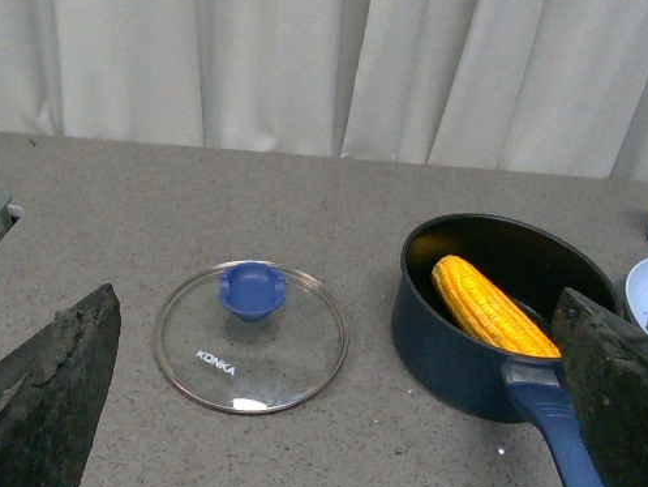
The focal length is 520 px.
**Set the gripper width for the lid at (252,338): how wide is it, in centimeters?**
16.7 centimeters

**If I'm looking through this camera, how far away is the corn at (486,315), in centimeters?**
41.2 centimeters

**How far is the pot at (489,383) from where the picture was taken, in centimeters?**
37.7 centimeters

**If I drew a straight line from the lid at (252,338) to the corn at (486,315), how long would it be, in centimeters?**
19.6 centimeters

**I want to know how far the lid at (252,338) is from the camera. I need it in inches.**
17.9 inches

